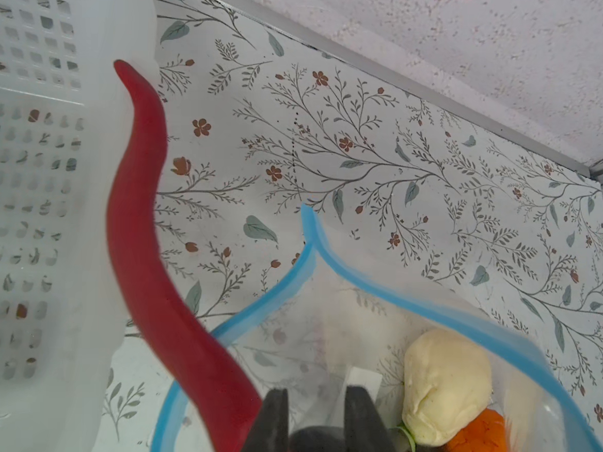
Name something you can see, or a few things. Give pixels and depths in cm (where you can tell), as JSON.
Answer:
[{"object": "basket", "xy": [97, 331], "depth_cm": 15.4}, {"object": "long red toy chilli", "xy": [140, 233]}]

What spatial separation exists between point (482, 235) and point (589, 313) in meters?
0.192

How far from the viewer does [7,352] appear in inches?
8.69

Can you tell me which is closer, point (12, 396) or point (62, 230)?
point (12, 396)

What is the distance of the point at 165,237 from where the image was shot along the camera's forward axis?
0.274 meters

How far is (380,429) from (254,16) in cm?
39.3

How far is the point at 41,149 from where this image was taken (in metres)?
0.256

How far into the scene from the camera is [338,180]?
34.9 centimetres

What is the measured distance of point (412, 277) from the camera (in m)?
0.348

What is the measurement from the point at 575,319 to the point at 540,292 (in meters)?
0.064

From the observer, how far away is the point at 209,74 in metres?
0.327

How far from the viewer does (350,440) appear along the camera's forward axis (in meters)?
0.076

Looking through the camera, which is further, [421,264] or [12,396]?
[421,264]

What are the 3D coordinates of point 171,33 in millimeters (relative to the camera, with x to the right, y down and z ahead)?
(-121, -170, 324)

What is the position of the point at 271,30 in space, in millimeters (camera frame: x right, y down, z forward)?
(-32, -200, 370)

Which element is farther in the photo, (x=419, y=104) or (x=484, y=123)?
(x=484, y=123)

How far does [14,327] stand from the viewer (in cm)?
22.5

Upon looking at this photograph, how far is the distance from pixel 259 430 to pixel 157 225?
226 millimetres
